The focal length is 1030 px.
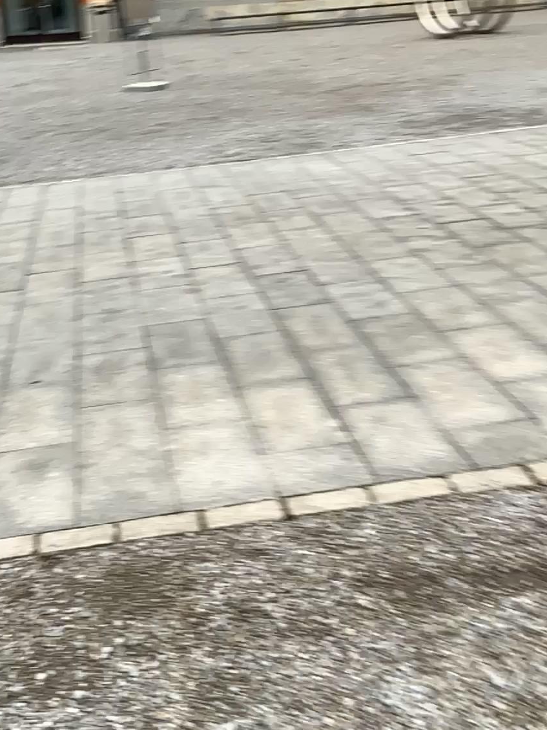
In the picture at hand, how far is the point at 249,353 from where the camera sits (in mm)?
4187

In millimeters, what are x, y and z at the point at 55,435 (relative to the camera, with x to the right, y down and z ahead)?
(-760, 245, 3577)

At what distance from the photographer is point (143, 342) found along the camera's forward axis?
439 cm

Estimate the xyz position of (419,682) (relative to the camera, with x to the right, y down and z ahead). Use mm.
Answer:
(308, 673, 2261)

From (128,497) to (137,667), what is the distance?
0.82 meters

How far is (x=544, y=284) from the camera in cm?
471

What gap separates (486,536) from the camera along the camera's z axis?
280 centimetres

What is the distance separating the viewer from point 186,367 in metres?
4.10

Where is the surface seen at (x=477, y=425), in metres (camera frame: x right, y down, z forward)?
(0.66, 0.19, 3.42)

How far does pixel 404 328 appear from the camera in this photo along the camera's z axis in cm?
432

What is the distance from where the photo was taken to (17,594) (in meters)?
2.67

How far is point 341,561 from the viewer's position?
274 centimetres

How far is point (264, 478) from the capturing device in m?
3.17
